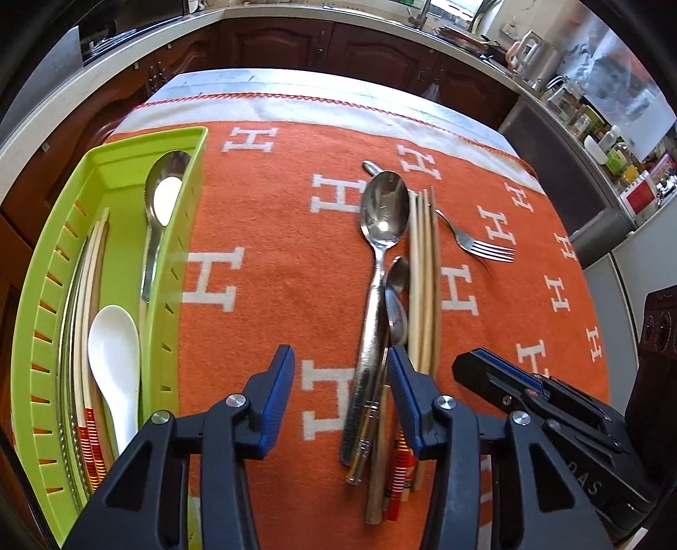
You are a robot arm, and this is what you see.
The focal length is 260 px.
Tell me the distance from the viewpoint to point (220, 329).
Approximately 13.7 centimetres.

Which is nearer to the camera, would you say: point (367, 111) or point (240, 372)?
Point (240, 372).

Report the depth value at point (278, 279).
Approximately 15.8 centimetres.

